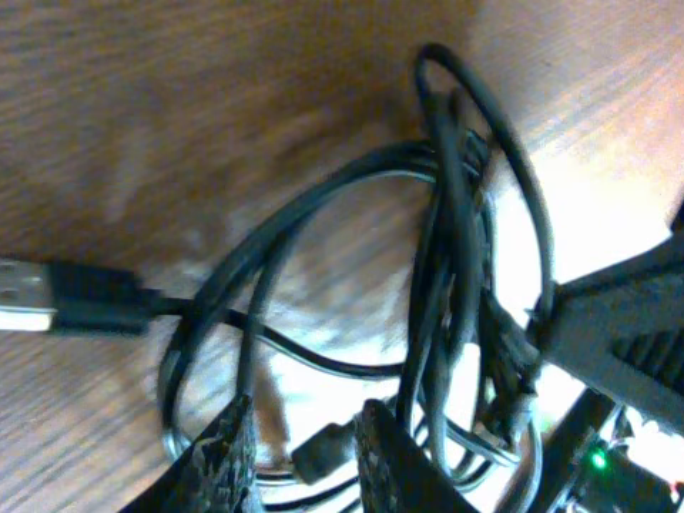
Operator: How far is the spot at (235, 475) from me, looking through this camera?
[A] 21 mm
[B] 139 mm
[C] 39 mm
[D] 74 mm
Robot: D
Operator: am i right that the spot at (630, 443) is further from camera than the spot at (277, 214)
[A] No
[B] Yes
Robot: B
Operator: Looking at this photo, what's the depth of the spot at (20, 244)?
[A] 127 mm
[B] 217 mm
[C] 44 mm
[D] 74 mm
Robot: D
Operator: How distant is the spot at (617, 385) from the spot at (634, 225)?
[A] 300 mm
[B] 583 mm
[C] 1131 mm
[D] 155 mm
Robot: A
